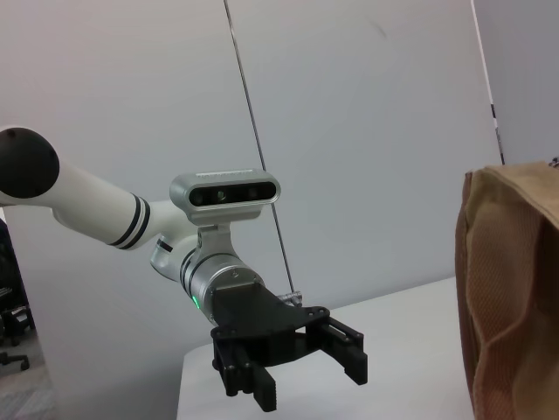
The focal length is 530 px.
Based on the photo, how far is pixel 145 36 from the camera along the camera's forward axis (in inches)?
32.41

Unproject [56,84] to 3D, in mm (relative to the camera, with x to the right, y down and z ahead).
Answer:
(-346, -191, 806)

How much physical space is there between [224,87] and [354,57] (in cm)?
21.9

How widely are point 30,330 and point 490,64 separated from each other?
3151 millimetres

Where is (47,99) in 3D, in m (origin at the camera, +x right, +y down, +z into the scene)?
(-0.358, -0.169, 0.804)

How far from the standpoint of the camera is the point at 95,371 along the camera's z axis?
83.7 cm

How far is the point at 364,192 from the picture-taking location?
88.9 centimetres

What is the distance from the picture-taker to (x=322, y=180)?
2.876ft

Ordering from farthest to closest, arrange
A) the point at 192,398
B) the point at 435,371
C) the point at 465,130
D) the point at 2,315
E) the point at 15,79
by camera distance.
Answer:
1. the point at 2,315
2. the point at 465,130
3. the point at 15,79
4. the point at 192,398
5. the point at 435,371

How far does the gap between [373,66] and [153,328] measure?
55.5 centimetres

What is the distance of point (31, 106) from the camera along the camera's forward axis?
801 millimetres

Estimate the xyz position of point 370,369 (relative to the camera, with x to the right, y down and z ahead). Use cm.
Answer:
(10.4, 19.3, 64.8)

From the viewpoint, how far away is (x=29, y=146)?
1.493ft

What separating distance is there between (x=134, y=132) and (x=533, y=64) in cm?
61.6

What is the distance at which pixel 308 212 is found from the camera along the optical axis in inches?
34.50

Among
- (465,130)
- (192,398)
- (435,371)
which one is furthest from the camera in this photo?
(465,130)

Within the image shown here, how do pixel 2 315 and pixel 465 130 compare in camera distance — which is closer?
pixel 465 130

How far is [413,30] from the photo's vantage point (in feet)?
2.903

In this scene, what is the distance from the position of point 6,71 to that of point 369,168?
1.898 ft

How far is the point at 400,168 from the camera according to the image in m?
0.896

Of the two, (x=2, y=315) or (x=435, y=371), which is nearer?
(x=435, y=371)

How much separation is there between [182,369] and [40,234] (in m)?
0.304
